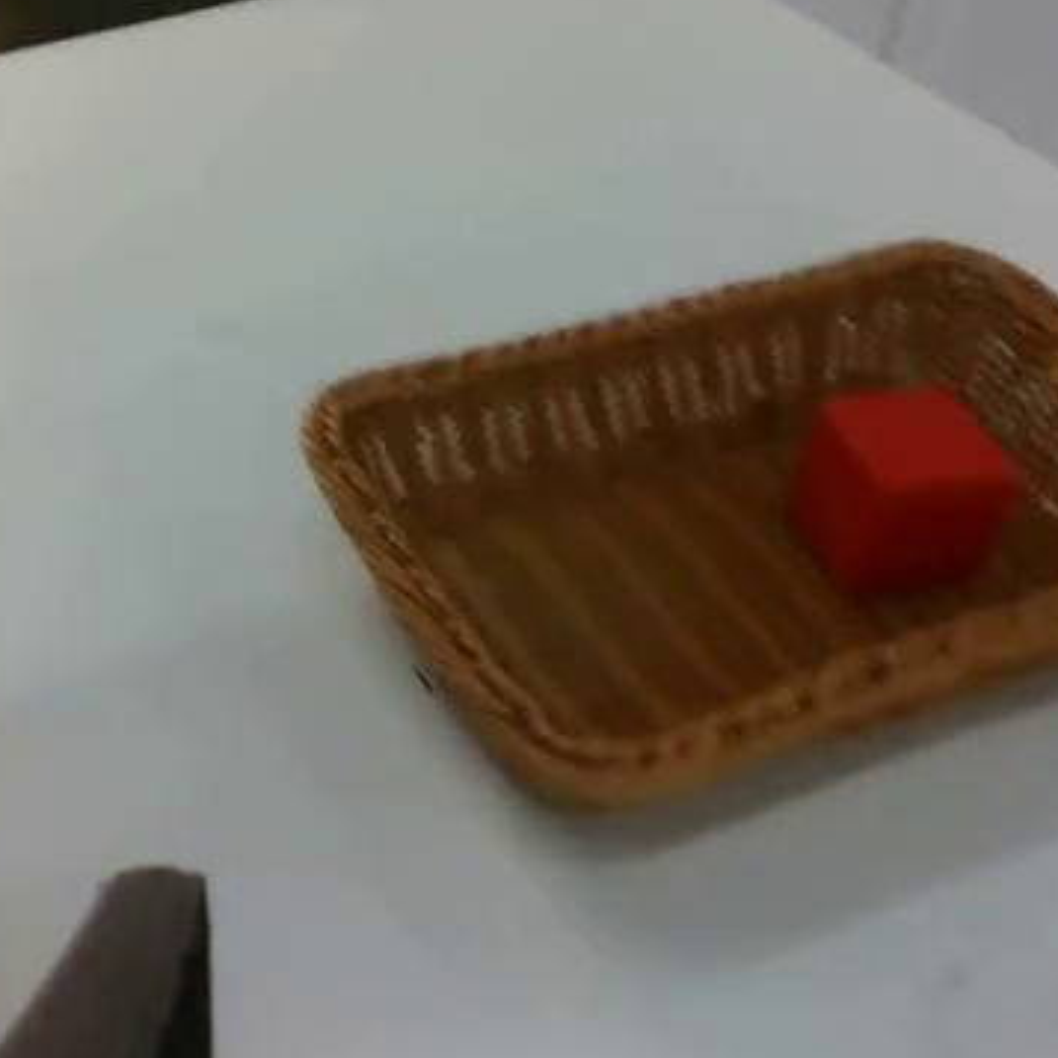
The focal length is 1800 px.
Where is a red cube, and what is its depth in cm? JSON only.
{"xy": [905, 493], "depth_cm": 58.6}
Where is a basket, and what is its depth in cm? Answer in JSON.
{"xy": [558, 502], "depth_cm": 65.5}
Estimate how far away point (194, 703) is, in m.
0.59
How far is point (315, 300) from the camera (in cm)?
76.7
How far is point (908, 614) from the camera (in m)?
0.62
